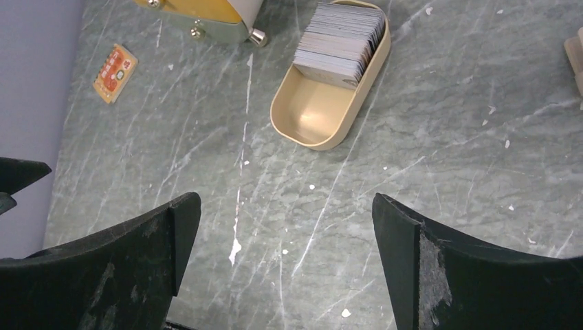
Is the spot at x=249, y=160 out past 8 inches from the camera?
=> Yes
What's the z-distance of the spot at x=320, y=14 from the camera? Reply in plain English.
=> The range from the camera to the spot at x=320, y=14 is 14.4 inches.
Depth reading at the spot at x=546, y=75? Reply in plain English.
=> Looking through the camera, the spot at x=546, y=75 is about 12.2 inches away.
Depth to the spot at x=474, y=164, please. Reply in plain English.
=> Looking through the camera, the spot at x=474, y=164 is about 12.8 inches away.
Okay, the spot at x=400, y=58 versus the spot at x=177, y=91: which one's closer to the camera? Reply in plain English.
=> For the spot at x=400, y=58 versus the spot at x=177, y=91, closer to the camera is the spot at x=400, y=58.
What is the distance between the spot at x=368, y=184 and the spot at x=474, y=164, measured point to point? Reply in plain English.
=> A string stretched from the spot at x=368, y=184 to the spot at x=474, y=164 would measure 4.7 inches.
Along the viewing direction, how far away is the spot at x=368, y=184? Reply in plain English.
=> The spot at x=368, y=184 lies at roughly 14.6 inches from the camera.
